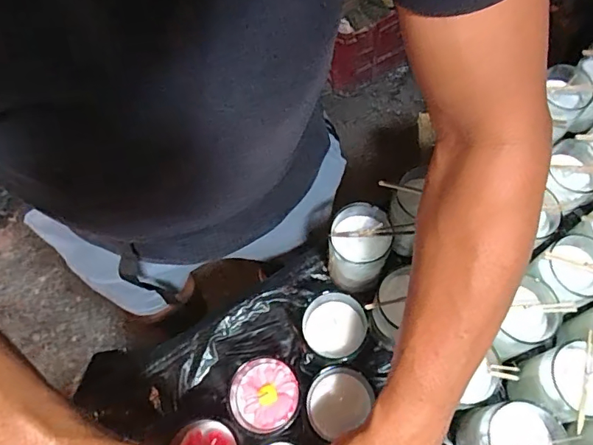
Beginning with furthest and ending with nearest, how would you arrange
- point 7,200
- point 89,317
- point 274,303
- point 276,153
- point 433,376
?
point 7,200, point 89,317, point 274,303, point 276,153, point 433,376

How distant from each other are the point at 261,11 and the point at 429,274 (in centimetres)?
20.6

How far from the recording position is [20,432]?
1.049 feet

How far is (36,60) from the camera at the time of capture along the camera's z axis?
0.821ft

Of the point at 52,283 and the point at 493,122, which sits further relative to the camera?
the point at 52,283

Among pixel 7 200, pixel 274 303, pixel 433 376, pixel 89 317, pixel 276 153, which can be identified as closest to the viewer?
pixel 433 376

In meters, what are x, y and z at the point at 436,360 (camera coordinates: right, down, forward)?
(0.098, 0.096, 0.329)

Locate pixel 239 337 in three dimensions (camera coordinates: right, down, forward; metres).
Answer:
(-0.066, 0.134, 0.574)

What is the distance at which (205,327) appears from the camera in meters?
0.581

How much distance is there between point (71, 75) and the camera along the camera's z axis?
0.264 m

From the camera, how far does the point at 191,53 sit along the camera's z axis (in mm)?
261

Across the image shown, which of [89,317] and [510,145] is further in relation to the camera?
[89,317]

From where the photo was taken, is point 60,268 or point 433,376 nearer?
point 433,376

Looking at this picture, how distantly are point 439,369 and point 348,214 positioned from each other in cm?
20.4

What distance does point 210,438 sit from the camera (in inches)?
18.61

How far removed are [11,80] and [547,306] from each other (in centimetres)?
46.5

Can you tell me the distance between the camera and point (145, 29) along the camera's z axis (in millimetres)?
246

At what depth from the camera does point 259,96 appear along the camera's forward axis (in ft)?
1.018

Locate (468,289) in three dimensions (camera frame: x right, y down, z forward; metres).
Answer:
(0.115, 0.045, 0.309)

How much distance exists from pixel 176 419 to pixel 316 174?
0.317 metres

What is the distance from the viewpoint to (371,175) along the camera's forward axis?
147.5 cm

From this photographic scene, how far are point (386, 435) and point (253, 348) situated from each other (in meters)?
0.249

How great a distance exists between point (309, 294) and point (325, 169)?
0.510 ft
